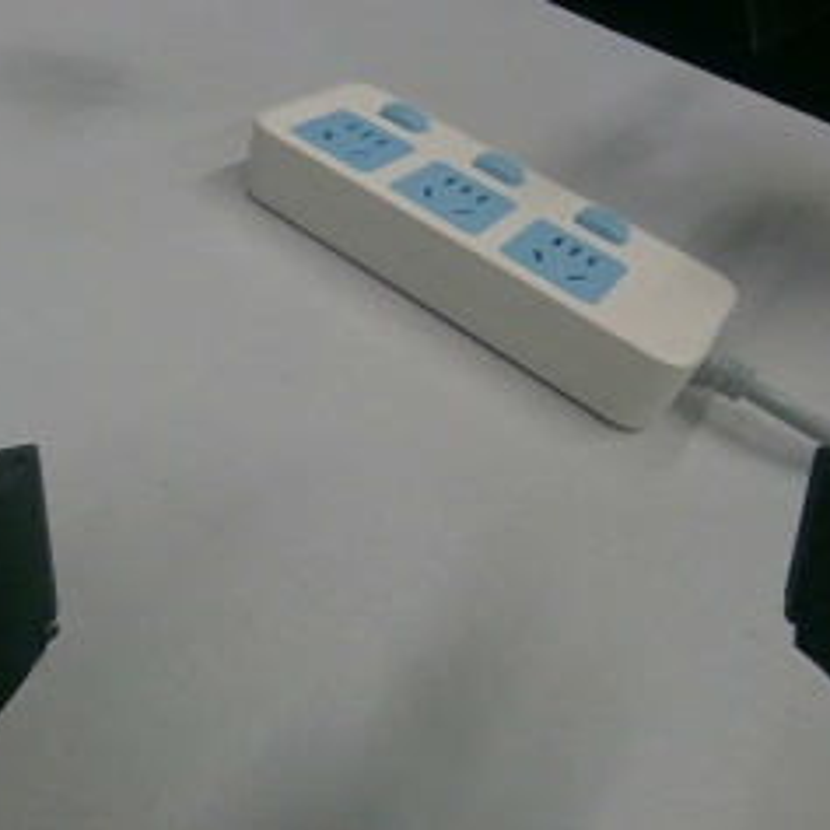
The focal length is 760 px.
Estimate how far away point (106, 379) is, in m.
0.203
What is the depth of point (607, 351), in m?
0.223
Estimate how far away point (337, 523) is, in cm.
18.8
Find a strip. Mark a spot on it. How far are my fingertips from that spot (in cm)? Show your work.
Where the fingertips would meet: at (415, 471), depth ≈ 11.4 cm
Strip: at (485, 236), depth ≈ 23.9 cm
Forward = object depth − fingertip depth = 23.9 − 11.4 = 12.5 cm
Right of the fingertips ≈ 3.3 cm
Down from the fingertips ≈ -6.5 cm
Distance = √(forward² + right² + down²) = √(12.5² + 3.3² + (-6.5)²) = 14.5 cm
